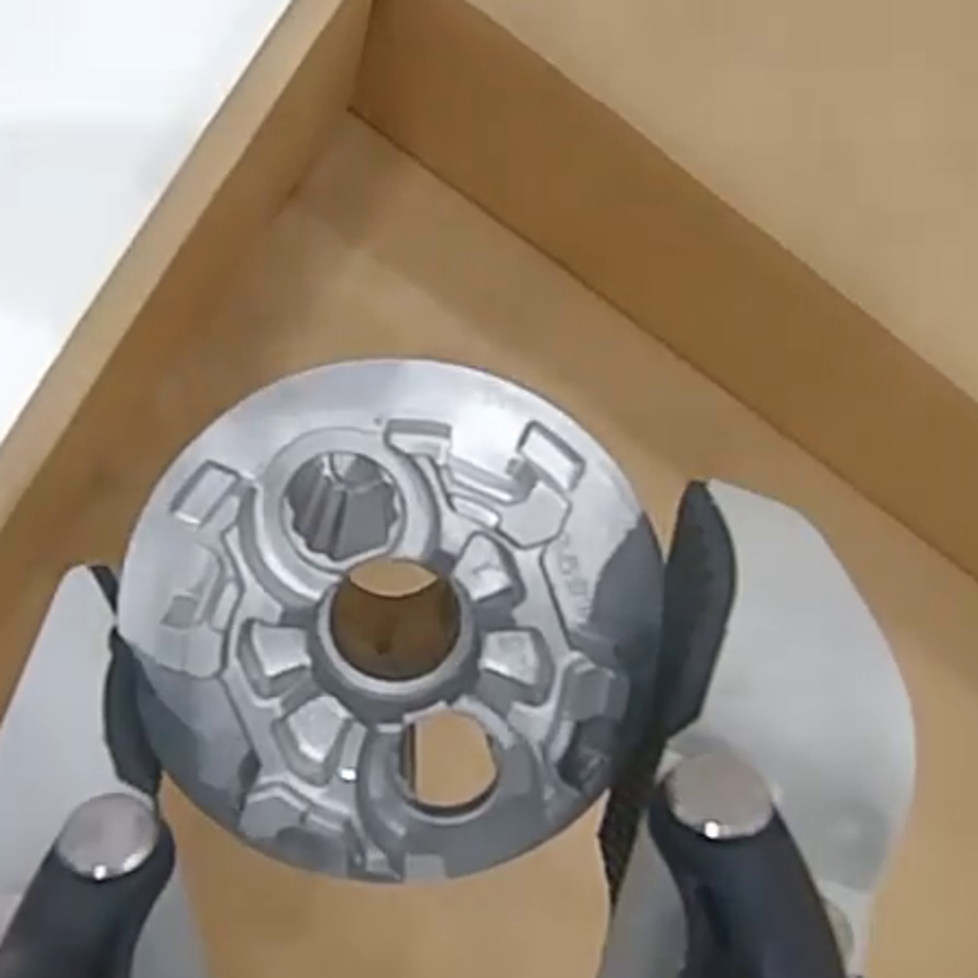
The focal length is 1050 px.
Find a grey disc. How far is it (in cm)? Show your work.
Pixel: (360, 549)
Opposite edges: (355, 877), (419, 361)
Span in pixels = √((419 − 355)² + (877 − 361)²) = 520 px
True span ≈ 5.7 cm
Depth = focal length × true span ÷ span in pixels = 1050 × 5.7 ÷ 520 = 11.5 cm
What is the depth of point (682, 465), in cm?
25.3
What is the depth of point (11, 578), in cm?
20.7
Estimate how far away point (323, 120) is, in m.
0.22
